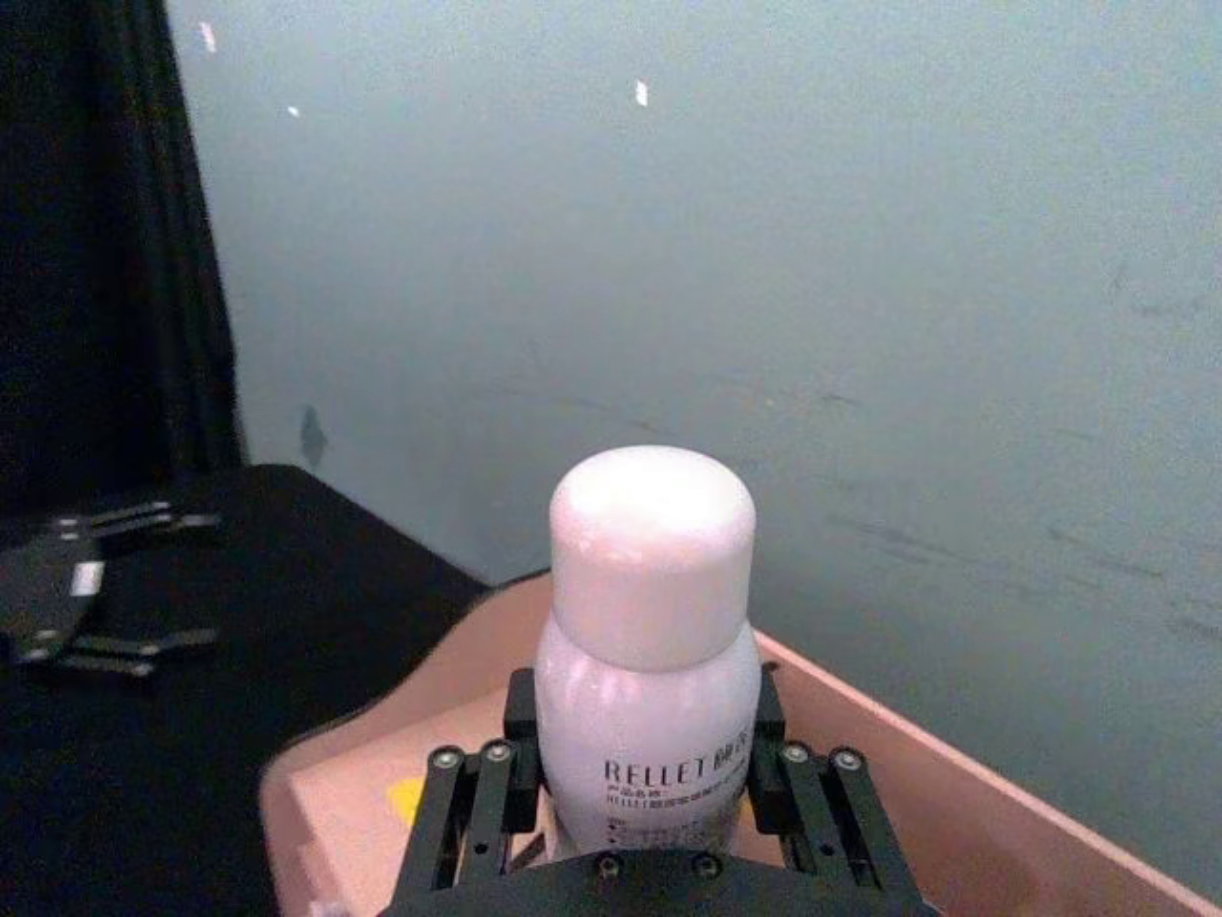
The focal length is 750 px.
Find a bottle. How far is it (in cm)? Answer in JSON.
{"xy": [646, 667], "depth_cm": 11.4}
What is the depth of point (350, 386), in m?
0.732
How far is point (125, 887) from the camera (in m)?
0.351
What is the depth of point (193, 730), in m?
0.453
